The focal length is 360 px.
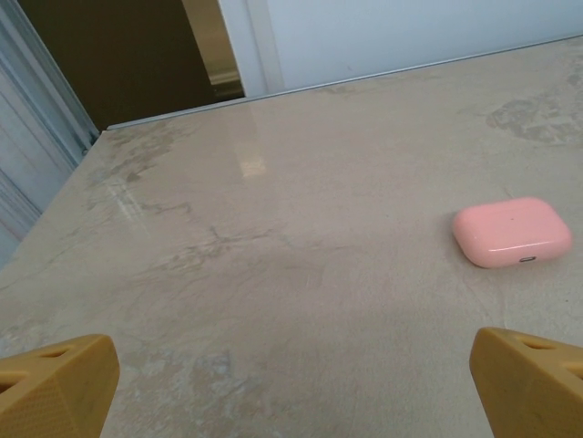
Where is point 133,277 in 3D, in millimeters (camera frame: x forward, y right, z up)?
(272, -119, -47)

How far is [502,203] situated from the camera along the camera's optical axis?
0.226 meters

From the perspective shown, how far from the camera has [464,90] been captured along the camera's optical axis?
374 mm

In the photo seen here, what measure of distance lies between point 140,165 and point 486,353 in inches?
15.39

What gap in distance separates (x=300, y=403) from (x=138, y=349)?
0.362 feet

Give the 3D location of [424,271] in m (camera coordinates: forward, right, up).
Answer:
(0.224, 0.086, -0.035)

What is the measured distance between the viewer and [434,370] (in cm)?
18.0

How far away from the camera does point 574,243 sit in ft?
0.708

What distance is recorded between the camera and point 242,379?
0.197m

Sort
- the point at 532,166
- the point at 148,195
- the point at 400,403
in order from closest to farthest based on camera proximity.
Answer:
1. the point at 400,403
2. the point at 532,166
3. the point at 148,195

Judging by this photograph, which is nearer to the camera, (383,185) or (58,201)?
(383,185)

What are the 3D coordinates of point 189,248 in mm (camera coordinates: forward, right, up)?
(284, -79, -25)

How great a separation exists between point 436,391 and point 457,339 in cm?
3.1

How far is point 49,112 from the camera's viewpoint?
0.473m

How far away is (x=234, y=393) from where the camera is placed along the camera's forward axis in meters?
0.192

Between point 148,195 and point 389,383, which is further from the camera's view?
point 148,195

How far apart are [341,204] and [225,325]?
0.128 m

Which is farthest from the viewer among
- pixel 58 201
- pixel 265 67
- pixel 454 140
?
pixel 265 67

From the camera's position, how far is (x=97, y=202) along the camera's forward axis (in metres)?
0.362

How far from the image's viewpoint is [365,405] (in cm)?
17.5

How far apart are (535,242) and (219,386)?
7.77 inches

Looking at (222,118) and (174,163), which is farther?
(222,118)

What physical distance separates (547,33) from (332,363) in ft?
1.888
